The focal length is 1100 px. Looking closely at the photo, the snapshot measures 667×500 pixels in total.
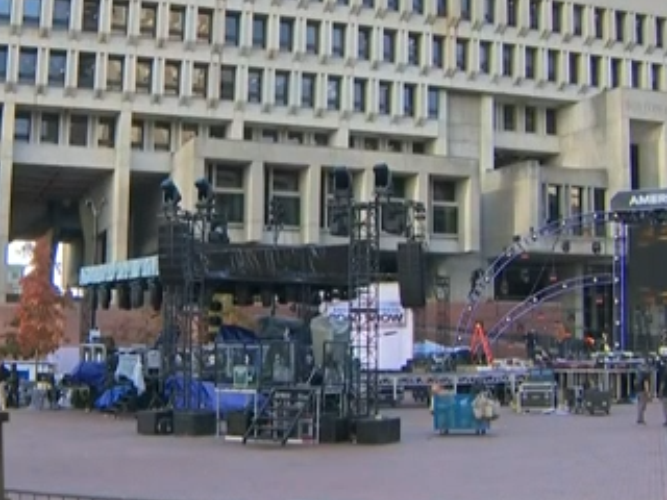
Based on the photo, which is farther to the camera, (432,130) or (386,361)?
(432,130)

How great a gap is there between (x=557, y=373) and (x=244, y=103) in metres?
37.5

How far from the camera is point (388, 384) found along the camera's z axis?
36.9 meters

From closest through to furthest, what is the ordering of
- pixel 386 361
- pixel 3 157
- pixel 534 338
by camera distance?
pixel 386 361
pixel 534 338
pixel 3 157

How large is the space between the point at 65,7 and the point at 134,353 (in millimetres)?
41548

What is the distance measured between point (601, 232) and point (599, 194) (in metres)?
3.11

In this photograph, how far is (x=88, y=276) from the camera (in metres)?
34.0

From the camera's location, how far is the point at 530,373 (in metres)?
37.4

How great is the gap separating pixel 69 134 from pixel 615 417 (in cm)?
4881

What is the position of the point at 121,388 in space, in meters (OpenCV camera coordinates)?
(-6.24, 4.08, 32.45)

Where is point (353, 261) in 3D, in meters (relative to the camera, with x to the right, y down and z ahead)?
(0.41, 0.24, 22.77)

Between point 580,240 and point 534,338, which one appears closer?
point 534,338

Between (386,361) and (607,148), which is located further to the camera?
(607,148)

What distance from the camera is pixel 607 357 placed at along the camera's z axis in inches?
1728

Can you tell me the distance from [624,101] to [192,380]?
5555cm

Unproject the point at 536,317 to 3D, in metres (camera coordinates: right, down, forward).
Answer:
(13.22, 4.40, 71.52)

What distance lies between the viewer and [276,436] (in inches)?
884

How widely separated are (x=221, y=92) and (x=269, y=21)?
5875 millimetres

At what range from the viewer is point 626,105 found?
7576 cm

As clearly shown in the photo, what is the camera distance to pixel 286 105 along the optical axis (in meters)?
73.8

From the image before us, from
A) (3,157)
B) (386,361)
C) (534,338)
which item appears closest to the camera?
(386,361)

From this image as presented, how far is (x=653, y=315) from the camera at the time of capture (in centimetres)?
5709

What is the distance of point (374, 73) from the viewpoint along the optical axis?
76.0 m
